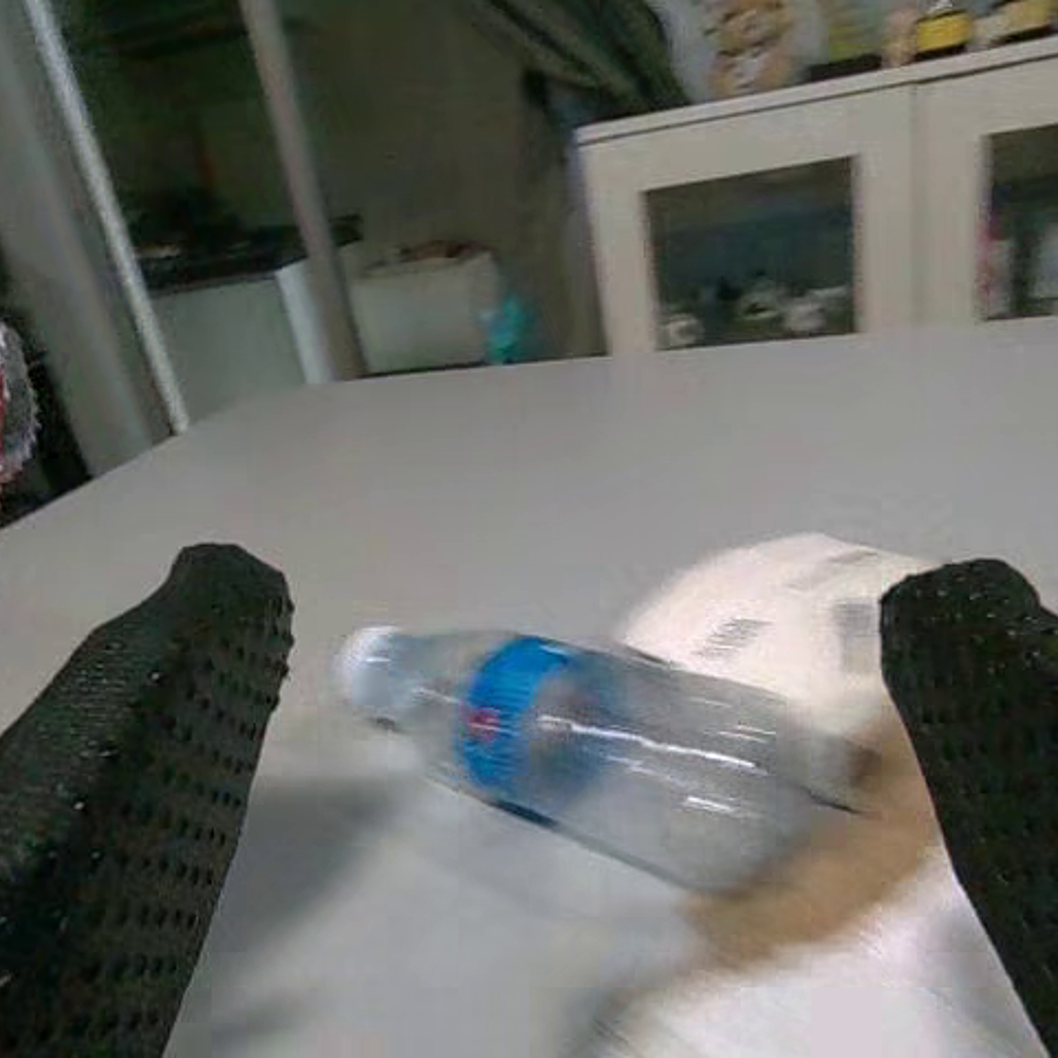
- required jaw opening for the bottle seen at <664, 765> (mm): 50
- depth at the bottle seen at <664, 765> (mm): 233
